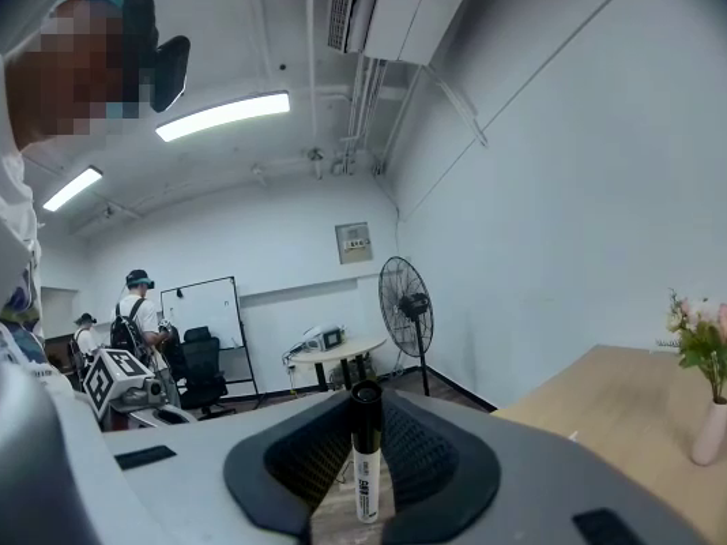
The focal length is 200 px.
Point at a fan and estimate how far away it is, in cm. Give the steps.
Location: (407, 309)
Edges: (388, 331), (431, 320)
Size in pixels = √((431 - 388)² + (331 - 320)²) = 44 px
Actual size ≈ 35.4 cm
Depth = focal length · actual size / size in pixels = 200 · 35.4 / 44 = 160.9 cm
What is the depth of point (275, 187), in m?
2.709
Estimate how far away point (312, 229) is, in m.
2.728
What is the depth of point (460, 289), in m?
1.740
